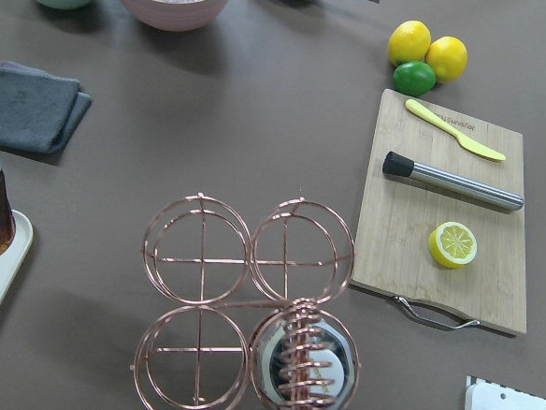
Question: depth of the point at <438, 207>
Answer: 61.8 cm.

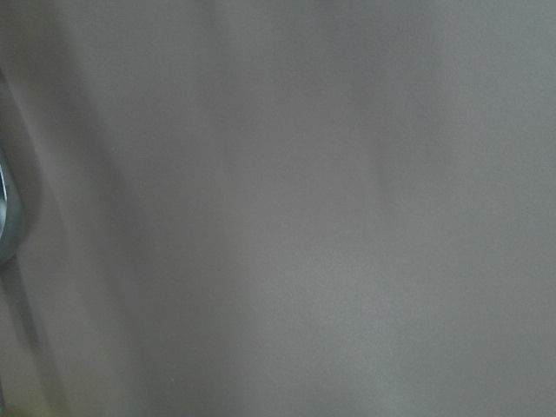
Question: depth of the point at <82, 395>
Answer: 32.3 cm.

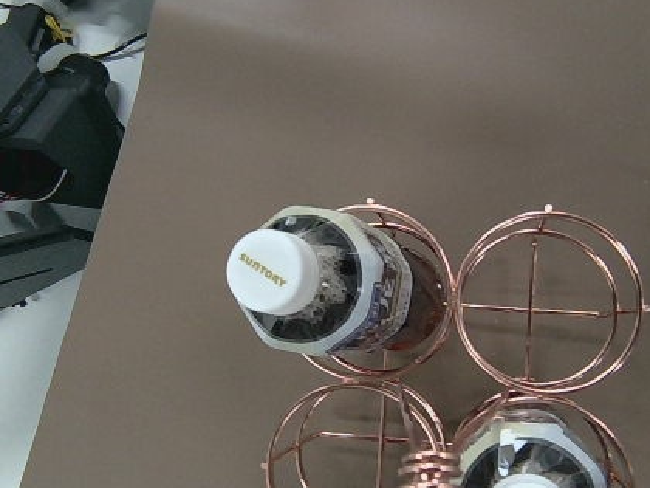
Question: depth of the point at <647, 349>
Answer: 44.5 cm.

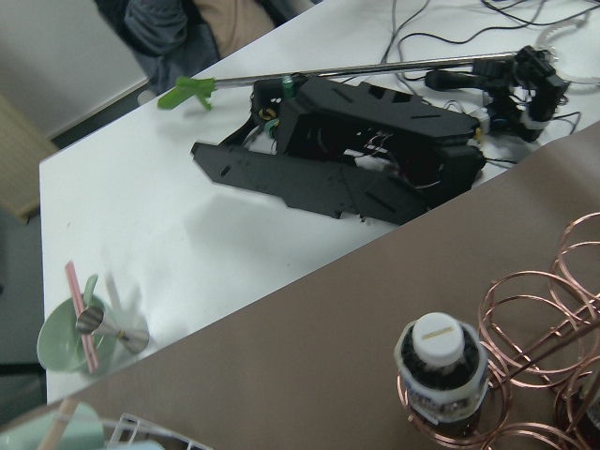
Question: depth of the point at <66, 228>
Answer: 75.7 cm.

